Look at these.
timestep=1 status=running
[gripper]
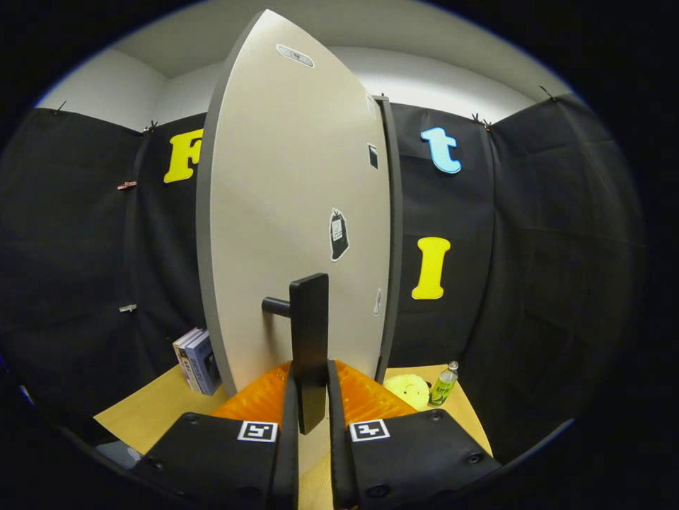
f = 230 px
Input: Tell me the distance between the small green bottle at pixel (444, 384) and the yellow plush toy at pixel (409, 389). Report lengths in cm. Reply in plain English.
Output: The real-world distance between the small green bottle at pixel (444, 384) and the yellow plush toy at pixel (409, 389) is approximately 11.4 cm.
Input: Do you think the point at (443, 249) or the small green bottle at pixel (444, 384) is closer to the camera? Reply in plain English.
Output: Comparing the point at (443, 249) with the small green bottle at pixel (444, 384), the nearer to the camera is the small green bottle at pixel (444, 384).
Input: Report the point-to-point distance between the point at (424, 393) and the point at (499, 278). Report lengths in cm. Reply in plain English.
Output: A string stretched from the point at (424, 393) to the point at (499, 278) would measure 73.2 cm.
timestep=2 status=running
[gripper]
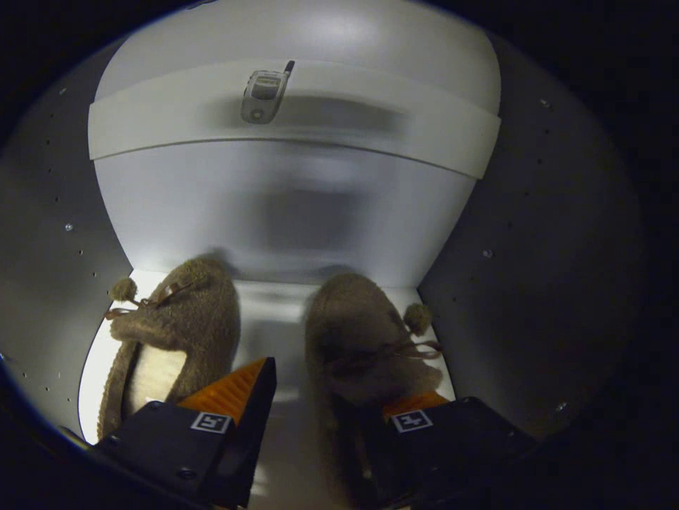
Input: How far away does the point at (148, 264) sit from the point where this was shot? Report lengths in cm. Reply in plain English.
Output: The point at (148, 264) has a depth from the camera of 19.9 cm.
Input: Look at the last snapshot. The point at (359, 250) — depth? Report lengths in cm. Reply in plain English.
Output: From the lens, the point at (359, 250) is about 21.1 cm away.
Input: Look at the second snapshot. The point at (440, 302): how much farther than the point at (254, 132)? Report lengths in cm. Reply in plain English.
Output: The additional distance from the camera to the point at (440, 302), beyond the point at (254, 132), is 7.7 cm.
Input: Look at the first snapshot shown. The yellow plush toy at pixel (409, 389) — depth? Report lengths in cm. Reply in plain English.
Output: The distance from the camera to the yellow plush toy at pixel (409, 389) is 57.6 cm.
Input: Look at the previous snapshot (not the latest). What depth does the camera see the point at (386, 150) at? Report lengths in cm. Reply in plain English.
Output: The range from the camera to the point at (386, 150) is 39.3 cm.
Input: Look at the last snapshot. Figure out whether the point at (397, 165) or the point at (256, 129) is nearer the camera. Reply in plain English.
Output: Comparing how far the point at (256, 129) and the point at (397, 165) are from the camera, the nearer is the point at (256, 129).
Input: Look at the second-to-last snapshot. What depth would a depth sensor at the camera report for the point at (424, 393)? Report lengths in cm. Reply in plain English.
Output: The depth of the point at (424, 393) is 56.0 cm.
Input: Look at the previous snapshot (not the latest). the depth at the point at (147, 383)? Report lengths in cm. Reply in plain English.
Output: Seen from the camera, the point at (147, 383) lies at a depth of 73.8 cm.
